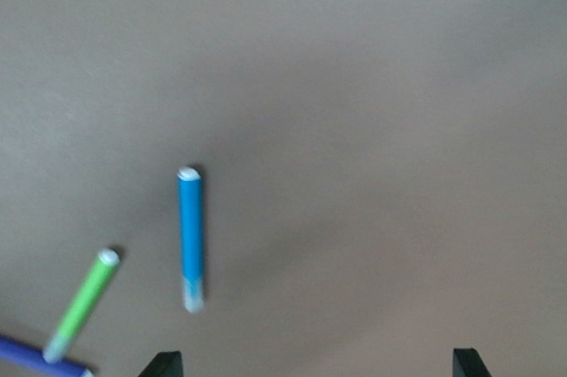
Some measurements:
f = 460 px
| left or right from the fingertips to the blue marker at (188, 177) | left |
| the blue marker at (188, 177) offset from the jaw tips along pointing direction (inches) | 8 |
